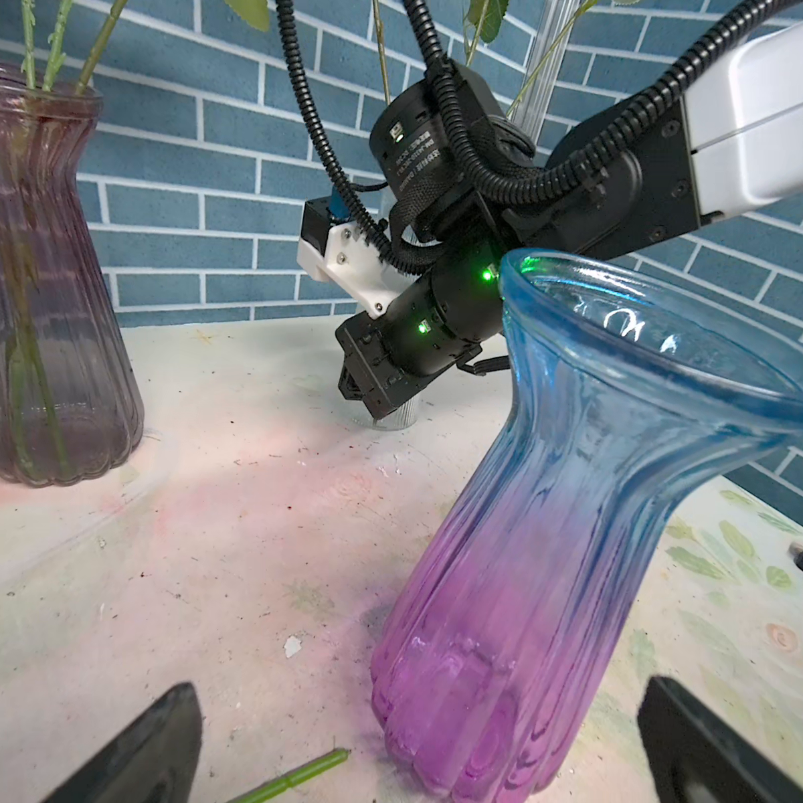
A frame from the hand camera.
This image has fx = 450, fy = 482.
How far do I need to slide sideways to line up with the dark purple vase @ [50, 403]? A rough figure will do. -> 23 centimetres left to line up with the dark purple vase.
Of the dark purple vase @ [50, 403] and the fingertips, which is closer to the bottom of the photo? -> The fingertips are closer to the bottom edge than the dark purple vase @ [50, 403].
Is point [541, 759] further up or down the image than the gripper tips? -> Point [541, 759] is further down in the image.
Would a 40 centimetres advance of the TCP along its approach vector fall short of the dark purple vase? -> No.
